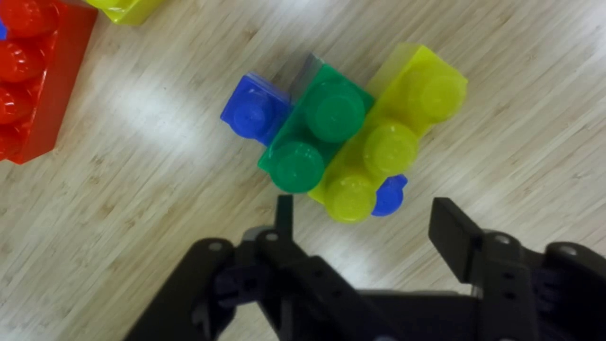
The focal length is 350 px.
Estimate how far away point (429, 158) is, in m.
0.304
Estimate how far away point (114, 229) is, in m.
0.326
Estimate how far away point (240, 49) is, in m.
0.268
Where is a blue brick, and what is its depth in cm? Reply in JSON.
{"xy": [255, 114], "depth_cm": 18.9}
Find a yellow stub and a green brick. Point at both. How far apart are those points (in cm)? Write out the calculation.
Yellow stub: at (417, 86), depth: about 15.3 cm
Green brick: at (325, 121), depth: about 15.3 cm
Gap across the image: about 4.4 cm
Depth gap = 15.3 - 15.3 = 0.0 cm
Distance = sqrt(gap across the image^2 + depth gap^2) = sqrt(4.4^2 + 0.0^2) = 4.4 cm
